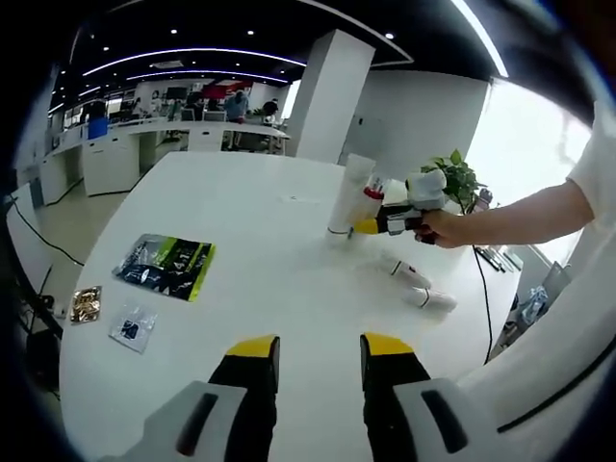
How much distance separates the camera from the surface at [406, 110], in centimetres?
238.5 cm
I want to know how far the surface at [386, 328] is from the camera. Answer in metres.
0.270 m
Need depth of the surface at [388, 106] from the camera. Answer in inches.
103.7 in
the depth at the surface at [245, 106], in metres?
3.224 m
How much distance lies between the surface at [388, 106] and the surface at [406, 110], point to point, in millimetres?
386 mm
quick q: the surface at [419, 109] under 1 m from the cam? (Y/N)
N
